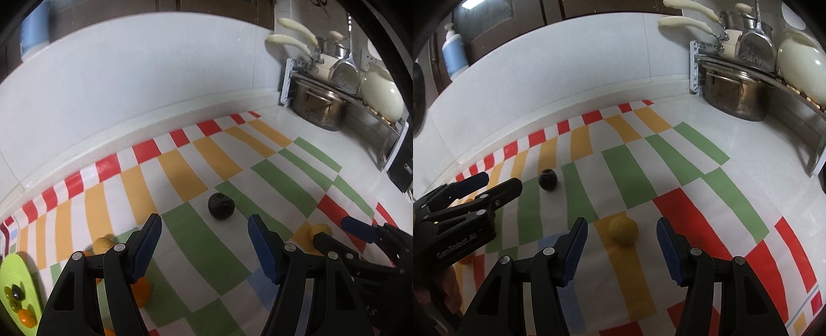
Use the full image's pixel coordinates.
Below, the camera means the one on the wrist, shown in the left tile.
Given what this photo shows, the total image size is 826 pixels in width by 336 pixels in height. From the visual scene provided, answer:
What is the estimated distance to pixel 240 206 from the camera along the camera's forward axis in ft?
0.62

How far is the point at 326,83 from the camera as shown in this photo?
27.8 centimetres

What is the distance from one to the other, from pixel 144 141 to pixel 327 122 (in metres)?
0.47

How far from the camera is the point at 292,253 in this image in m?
0.07

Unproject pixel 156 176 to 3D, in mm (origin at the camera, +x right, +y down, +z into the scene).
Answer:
(-72, 1, 229)

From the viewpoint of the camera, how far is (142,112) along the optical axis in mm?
252

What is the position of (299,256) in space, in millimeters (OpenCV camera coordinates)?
(49, 41, 63)

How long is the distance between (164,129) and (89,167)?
0.16m

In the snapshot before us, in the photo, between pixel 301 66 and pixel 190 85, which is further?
pixel 301 66

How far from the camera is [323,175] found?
0.719ft

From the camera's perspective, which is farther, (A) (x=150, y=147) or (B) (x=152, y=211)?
(A) (x=150, y=147)

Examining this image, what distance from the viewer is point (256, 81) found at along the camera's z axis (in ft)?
1.17

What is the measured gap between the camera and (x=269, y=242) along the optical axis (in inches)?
3.05

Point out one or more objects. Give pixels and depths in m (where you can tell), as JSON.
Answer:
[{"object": "green plate", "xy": [13, 274]}, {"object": "orange fruit", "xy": [141, 291], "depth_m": 0.099}, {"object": "checked mat", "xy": [279, 181], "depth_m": 0.215}, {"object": "dark plum", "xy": [221, 206], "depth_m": 0.164}]

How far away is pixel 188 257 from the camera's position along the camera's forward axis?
0.15 meters

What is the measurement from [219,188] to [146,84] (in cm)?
20.9

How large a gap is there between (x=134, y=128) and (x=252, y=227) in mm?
244

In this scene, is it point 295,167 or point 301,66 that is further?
point 301,66
